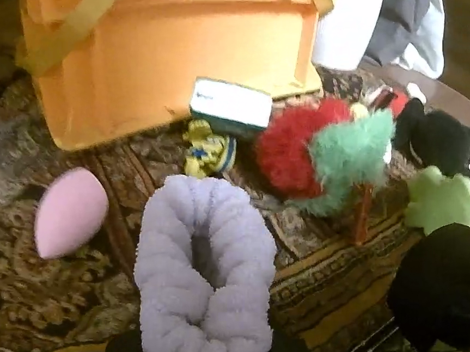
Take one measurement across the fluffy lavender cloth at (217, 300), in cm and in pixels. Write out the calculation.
Physical size: about 3.7 cm
Opposite edges: (140, 297), (268, 303)
Size in the image = sqrt((268 - 140)^2 + (303 - 297)^2) = 128 px
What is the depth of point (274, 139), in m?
0.197
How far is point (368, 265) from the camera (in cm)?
18.8
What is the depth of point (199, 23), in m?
0.234
